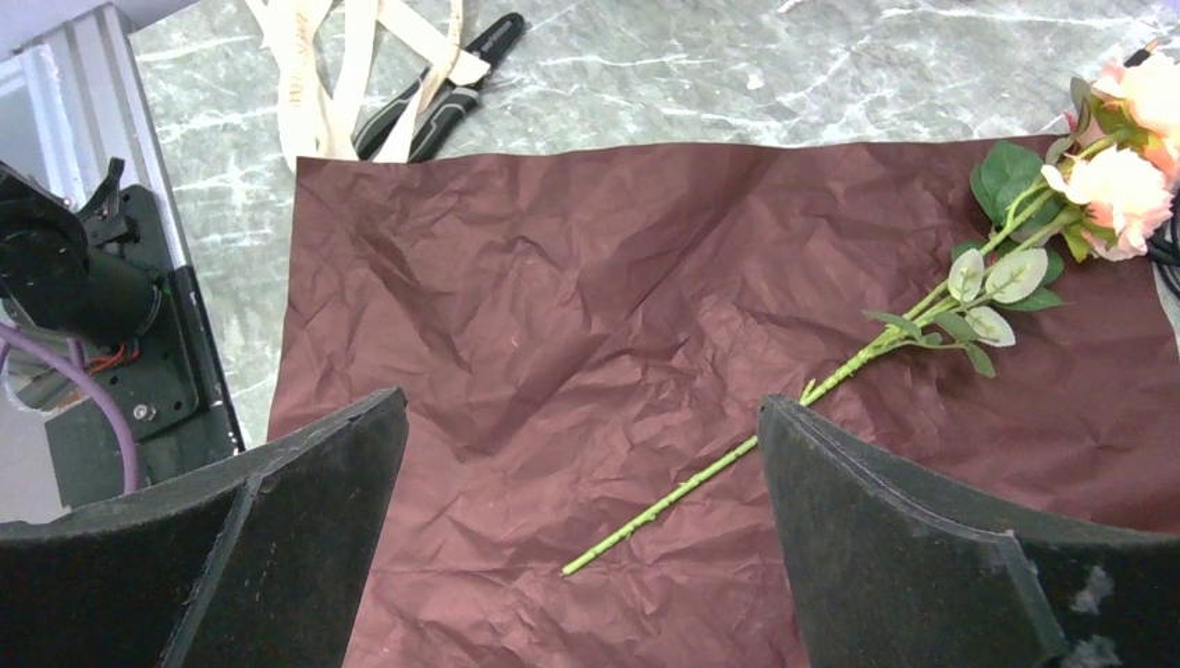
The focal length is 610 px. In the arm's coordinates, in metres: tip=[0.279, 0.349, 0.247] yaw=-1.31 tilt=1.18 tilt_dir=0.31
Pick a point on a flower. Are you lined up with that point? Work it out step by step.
Flower: at (1116, 184)
Where the gripper would land if lowered straight down: (642, 477)
Gap right in the picture ~ 0.265 m
Gap up in the picture ~ 0.148 m
Picture right, in the arm's axes = (cos(yaw), sin(yaw)) = (cos(-1.31), sin(-1.31)) = (0.258, -0.966)
Picture up, in the arm's axes = (-sin(yaw), cos(yaw)) = (0.966, 0.258)
Move = gap right * picture right + gap up * picture up = 0.265 * (0.258, -0.966) + 0.148 * (0.966, 0.258) = (0.211, -0.218) m
New position = tip + move = (0.279, 0.349) + (0.211, -0.218) = (0.490, 0.131) m
Distance to move = sqrt(0.211**2 + (-0.218)**2) = 0.303 m
Lined up (within 0.02 m)? 0.303 >= 0.02, so no
